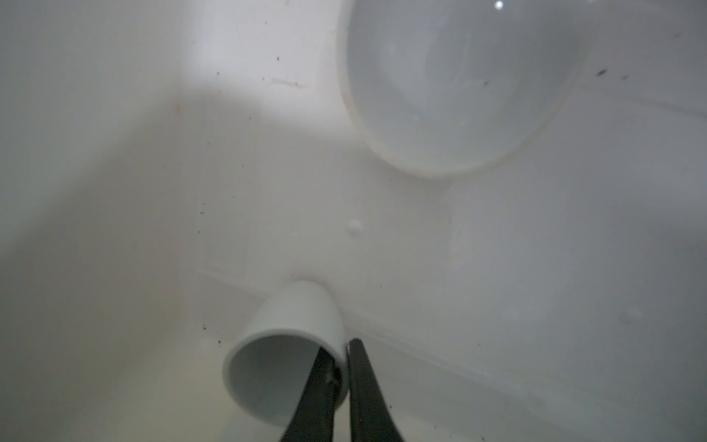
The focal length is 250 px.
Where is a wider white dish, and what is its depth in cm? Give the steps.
Pixel: (459, 84)
Opposite edges: (340, 88), (569, 88)
Apparent size = 569 - 340 = 229 px
True size ≈ 7.8 cm
Distance from the camera = focal length · true size / apparent size = 250 · 7.8 / 229 = 8.5 cm
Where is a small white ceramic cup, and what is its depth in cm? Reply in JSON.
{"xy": [291, 318], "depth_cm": 9.0}
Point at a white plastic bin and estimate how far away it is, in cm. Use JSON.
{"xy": [535, 267], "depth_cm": 10.0}
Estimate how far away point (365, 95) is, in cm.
9.4
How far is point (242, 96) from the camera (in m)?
0.103
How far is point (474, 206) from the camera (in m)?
0.098
